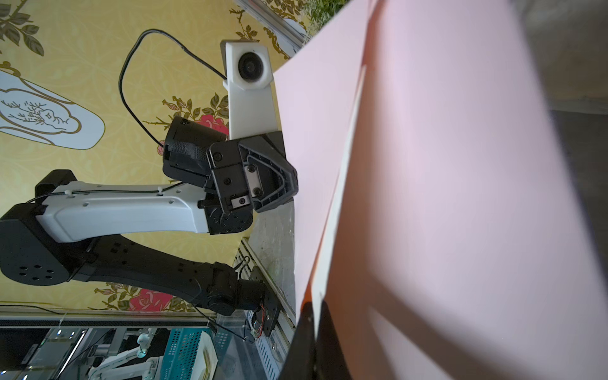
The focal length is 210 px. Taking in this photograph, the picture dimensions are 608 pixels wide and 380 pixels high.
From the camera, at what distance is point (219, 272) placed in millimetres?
453

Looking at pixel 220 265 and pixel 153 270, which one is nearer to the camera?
pixel 153 270

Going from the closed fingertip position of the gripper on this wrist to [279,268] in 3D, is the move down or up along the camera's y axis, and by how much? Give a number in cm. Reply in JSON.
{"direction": "down", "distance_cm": 12.2}

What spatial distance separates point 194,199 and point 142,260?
0.578ft

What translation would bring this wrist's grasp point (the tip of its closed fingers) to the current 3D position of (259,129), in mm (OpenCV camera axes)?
(-44, -99, 86)

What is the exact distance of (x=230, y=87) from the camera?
0.543 ft

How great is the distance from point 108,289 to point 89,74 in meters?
0.545

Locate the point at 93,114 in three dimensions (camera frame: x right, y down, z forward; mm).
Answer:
(-569, -188, 559)

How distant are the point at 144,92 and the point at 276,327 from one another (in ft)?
2.233

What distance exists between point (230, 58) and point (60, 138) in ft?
2.243

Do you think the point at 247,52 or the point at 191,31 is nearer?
the point at 247,52

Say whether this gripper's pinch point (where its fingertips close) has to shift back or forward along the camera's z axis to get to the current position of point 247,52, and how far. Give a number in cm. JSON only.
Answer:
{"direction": "forward", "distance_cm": 6.6}

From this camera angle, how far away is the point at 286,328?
0.418m

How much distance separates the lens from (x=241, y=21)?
0.700 m

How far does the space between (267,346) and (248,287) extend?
12.1 cm

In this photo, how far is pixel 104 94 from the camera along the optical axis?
0.563m

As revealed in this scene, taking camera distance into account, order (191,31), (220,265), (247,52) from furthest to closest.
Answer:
(191,31) → (220,265) → (247,52)

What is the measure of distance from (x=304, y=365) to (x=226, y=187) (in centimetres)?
15.8

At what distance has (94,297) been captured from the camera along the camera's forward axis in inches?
23.62

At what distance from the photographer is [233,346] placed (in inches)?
23.19

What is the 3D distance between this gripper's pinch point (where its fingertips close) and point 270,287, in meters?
0.455

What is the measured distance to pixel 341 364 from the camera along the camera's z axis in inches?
2.43

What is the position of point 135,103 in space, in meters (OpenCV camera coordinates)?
(-0.493, -0.231, 0.598)

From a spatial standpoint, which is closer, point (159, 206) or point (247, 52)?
point (247, 52)

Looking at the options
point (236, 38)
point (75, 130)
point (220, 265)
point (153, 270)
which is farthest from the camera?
point (236, 38)

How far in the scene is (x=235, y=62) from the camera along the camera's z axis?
15.9 centimetres

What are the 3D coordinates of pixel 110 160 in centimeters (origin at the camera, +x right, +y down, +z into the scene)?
(-55.7, -8.0, 59.3)
